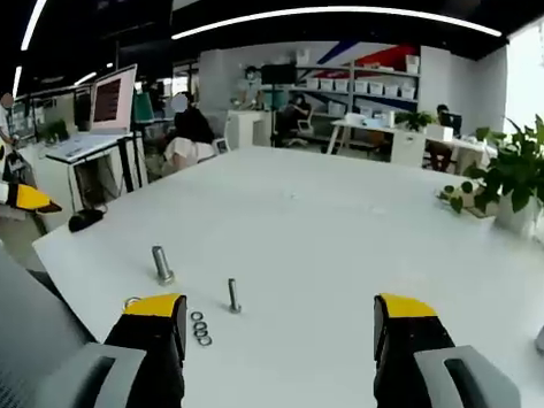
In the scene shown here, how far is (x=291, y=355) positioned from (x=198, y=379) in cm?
11.7

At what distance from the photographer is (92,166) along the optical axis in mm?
2168

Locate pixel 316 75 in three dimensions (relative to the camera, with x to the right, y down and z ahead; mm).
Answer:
(1058, -2984, 5044)

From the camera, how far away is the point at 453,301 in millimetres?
307

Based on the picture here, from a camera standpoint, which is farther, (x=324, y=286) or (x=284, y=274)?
(x=284, y=274)

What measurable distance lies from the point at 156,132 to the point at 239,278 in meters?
2.99

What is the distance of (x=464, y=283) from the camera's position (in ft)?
1.12

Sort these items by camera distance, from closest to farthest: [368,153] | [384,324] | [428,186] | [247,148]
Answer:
[384,324] → [428,186] → [247,148] → [368,153]

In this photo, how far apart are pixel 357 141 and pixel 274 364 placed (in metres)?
3.81

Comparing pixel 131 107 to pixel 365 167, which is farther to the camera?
pixel 365 167

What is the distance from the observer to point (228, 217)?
0.59 m

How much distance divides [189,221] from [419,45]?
19.174ft

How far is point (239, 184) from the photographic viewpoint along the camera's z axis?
0.80 m

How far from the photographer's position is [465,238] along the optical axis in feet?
1.57

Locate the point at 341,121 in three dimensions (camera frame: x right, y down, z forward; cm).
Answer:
(94.0, -111.4, 307.8)

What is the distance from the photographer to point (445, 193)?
0.65 m

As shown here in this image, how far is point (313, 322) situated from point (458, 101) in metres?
5.77

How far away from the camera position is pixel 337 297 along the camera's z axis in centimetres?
35.4

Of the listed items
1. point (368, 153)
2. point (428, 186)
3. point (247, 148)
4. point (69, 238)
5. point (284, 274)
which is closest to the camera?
point (284, 274)

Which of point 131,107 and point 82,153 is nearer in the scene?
point 82,153

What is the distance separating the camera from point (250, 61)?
515.9 centimetres

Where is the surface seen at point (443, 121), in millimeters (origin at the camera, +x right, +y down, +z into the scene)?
(2653, -1234, 2918)

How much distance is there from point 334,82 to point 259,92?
5.653 ft
